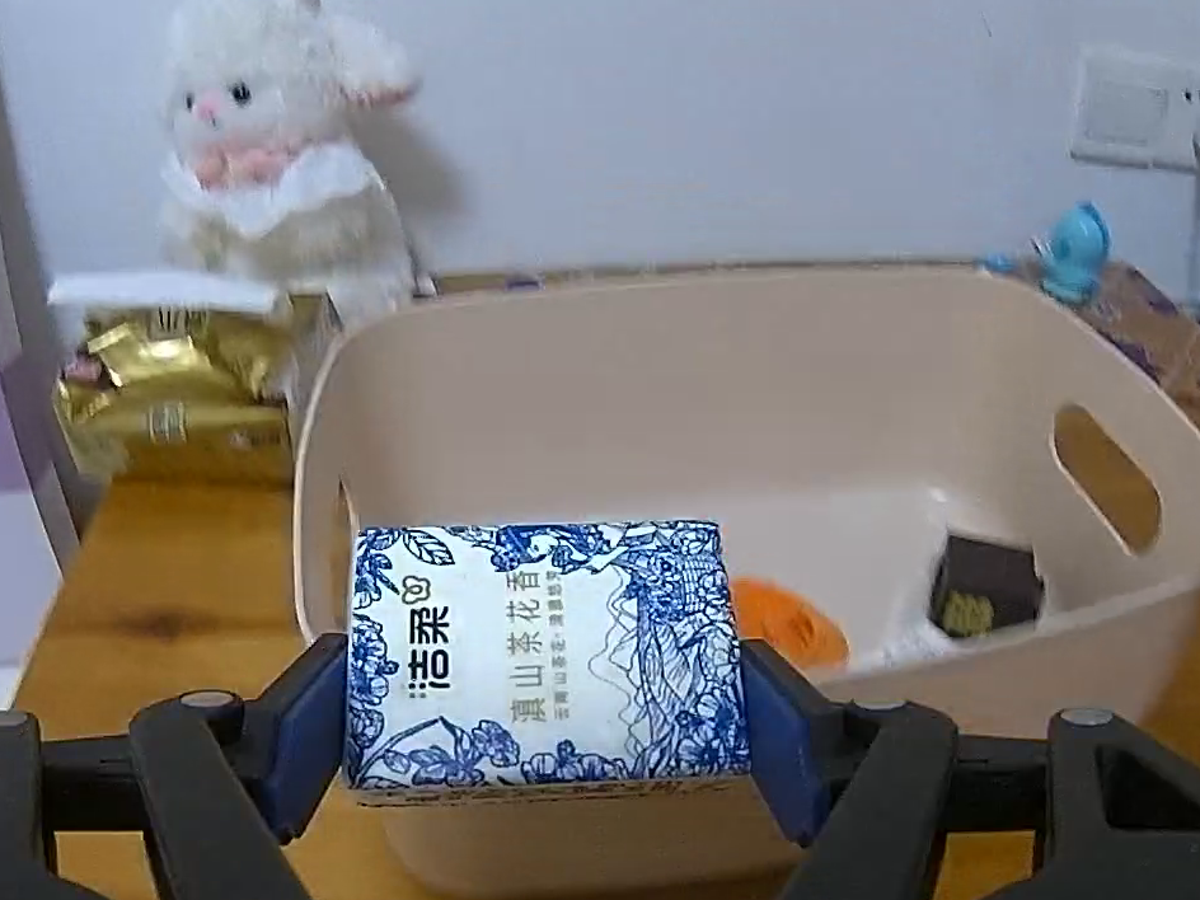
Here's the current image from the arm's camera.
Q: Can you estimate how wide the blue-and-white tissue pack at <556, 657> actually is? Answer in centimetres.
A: Close to 5.9 cm.
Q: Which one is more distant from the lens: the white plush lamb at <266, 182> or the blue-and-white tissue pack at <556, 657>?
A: My answer is the white plush lamb.
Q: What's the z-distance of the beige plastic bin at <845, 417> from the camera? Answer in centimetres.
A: 41.7 cm from the camera.
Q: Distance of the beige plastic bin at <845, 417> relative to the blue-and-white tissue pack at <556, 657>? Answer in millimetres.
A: 309 mm
